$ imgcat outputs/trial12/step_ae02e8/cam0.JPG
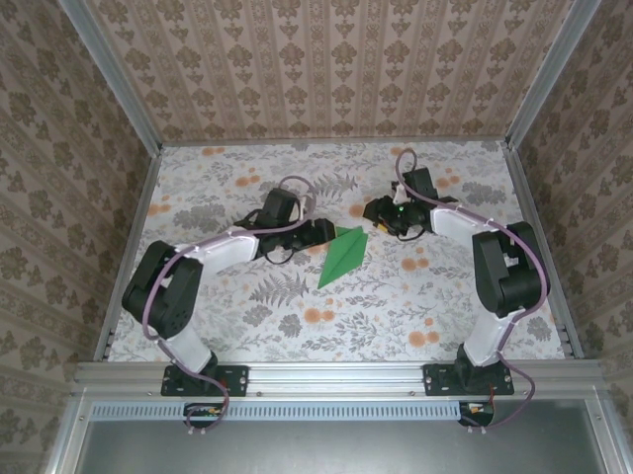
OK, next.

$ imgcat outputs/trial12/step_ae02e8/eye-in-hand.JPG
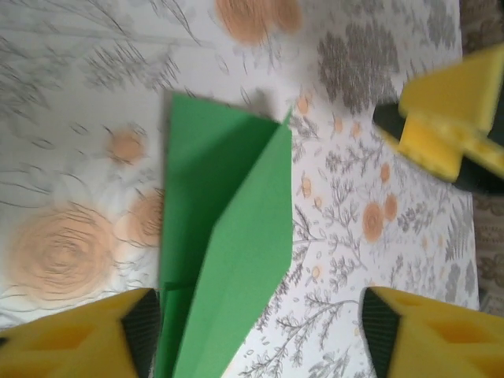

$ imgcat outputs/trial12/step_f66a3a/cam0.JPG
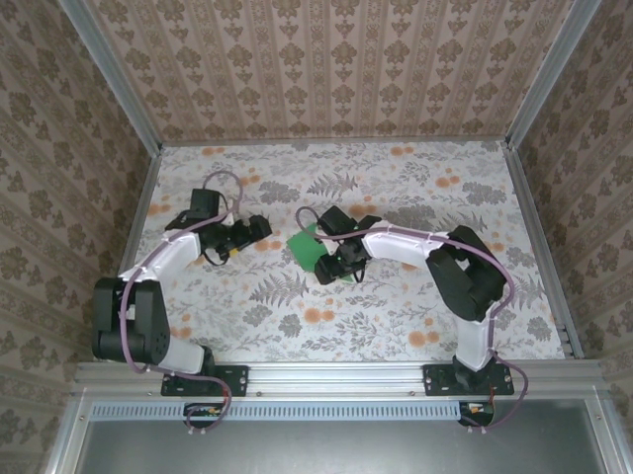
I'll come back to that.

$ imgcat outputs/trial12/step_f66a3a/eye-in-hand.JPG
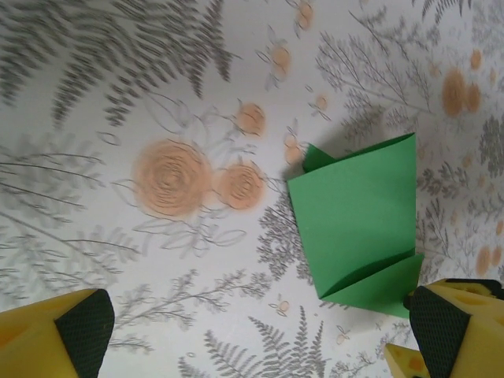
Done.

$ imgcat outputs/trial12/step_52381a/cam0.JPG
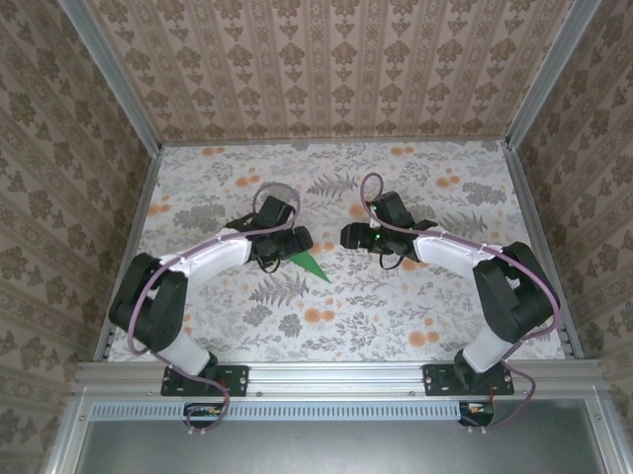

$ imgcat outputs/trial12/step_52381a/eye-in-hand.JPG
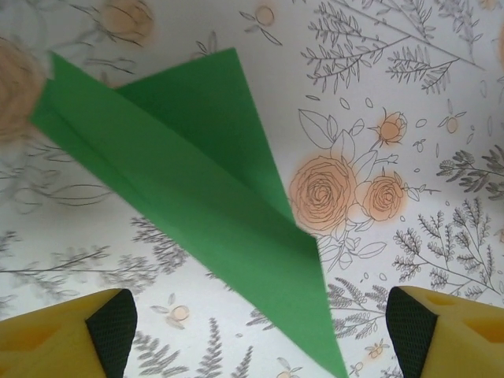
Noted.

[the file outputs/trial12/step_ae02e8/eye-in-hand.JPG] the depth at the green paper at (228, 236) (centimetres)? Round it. 17
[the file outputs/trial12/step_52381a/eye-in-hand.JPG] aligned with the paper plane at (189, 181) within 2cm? No.
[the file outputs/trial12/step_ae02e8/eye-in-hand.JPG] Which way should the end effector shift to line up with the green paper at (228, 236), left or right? left
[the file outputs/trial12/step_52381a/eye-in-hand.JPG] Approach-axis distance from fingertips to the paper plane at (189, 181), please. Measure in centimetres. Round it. 4
